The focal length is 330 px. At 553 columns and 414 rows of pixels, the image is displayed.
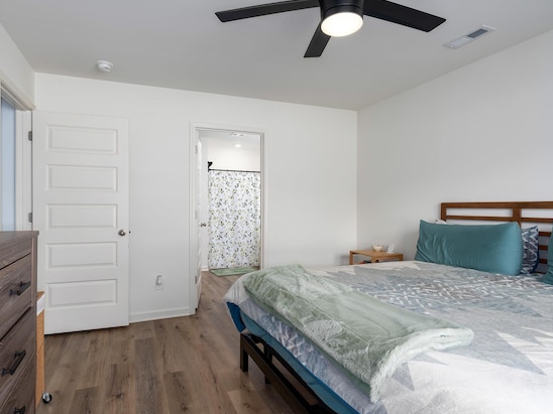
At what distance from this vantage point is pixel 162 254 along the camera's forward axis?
11.2 feet

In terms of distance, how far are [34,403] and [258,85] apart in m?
3.08

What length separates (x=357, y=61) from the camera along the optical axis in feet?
9.50

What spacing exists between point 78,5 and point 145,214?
1.90 m

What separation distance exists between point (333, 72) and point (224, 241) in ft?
12.4

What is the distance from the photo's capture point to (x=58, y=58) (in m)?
2.69

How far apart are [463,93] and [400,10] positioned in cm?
171

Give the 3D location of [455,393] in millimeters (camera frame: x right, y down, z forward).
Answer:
(466, 488, 879)

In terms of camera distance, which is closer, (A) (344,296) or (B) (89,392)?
(A) (344,296)

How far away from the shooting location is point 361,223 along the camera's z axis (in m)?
4.32

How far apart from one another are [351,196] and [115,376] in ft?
10.9

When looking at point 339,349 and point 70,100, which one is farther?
point 70,100

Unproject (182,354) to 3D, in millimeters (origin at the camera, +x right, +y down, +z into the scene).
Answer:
(-757, 1178, 2567)

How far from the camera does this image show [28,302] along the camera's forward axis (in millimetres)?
1215

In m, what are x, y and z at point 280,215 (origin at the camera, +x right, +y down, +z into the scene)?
(0.04, 0.10, 4.00)

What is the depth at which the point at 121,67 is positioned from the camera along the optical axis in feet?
9.52

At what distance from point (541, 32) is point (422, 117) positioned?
1133 millimetres

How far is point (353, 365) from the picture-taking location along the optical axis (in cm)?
109

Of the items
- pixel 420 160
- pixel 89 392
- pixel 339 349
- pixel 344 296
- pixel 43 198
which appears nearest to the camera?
pixel 339 349

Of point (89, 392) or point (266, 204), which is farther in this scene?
point (266, 204)

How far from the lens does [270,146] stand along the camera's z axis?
12.9 feet

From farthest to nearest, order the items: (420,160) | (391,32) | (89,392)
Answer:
(420,160)
(391,32)
(89,392)

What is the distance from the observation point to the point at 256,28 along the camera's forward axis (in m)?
2.32
